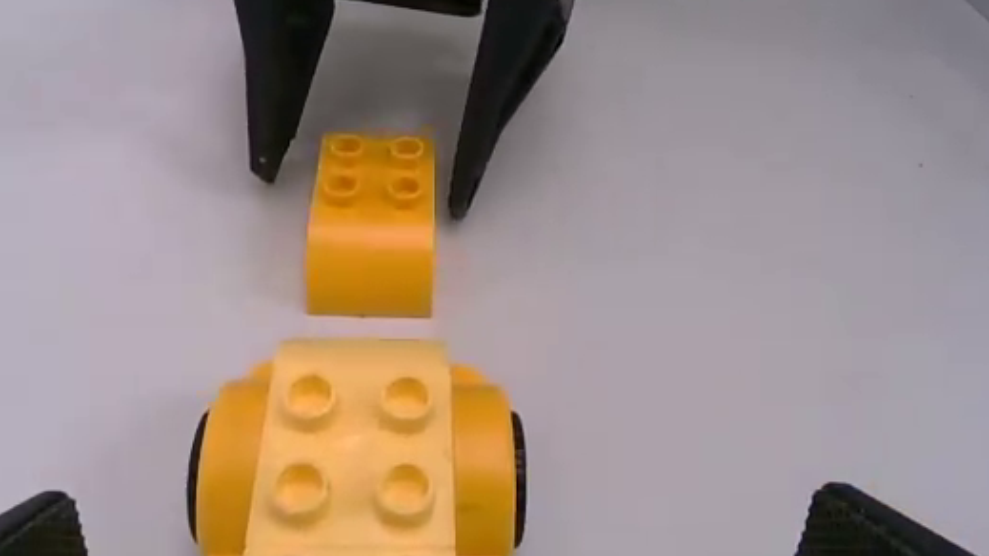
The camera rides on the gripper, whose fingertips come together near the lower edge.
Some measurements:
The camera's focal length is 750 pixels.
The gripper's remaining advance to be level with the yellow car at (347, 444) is 28 mm.
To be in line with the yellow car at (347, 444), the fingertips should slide 16 mm left.
